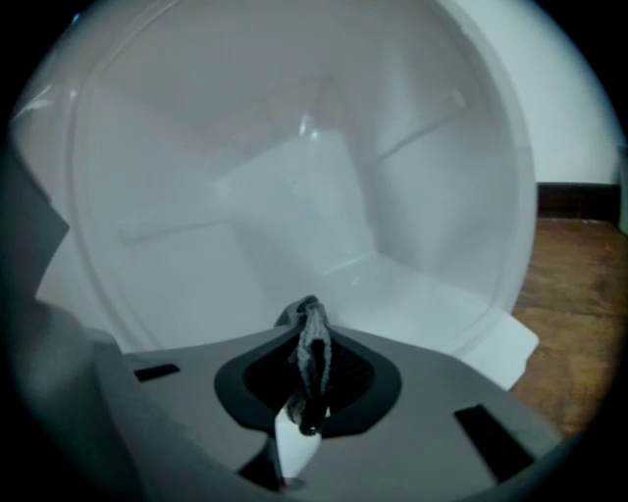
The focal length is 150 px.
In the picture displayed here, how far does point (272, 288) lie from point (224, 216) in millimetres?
118

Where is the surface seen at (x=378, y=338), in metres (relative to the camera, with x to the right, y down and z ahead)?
(0.037, 0.052, 0.075)

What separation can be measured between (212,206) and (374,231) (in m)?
0.222

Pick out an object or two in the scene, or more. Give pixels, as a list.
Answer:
- dark grey cloth (312, 356)

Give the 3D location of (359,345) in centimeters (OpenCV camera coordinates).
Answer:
(2.4, 5.2, 6.9)

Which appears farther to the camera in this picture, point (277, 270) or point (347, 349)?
point (277, 270)

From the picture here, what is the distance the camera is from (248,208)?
0.579ft

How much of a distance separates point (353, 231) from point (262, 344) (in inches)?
6.78

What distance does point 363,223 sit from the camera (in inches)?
7.79

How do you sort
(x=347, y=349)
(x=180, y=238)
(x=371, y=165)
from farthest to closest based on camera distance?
1. (x=371, y=165)
2. (x=180, y=238)
3. (x=347, y=349)

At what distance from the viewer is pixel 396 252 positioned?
18.9cm

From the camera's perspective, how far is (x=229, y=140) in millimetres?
151

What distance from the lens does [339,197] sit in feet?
0.611

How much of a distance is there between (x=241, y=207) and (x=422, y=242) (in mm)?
227

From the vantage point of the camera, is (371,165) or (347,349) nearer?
(347,349)

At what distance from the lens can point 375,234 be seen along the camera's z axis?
0.202 meters

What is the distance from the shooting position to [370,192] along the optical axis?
18.4 centimetres

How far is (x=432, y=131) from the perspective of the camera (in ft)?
0.299
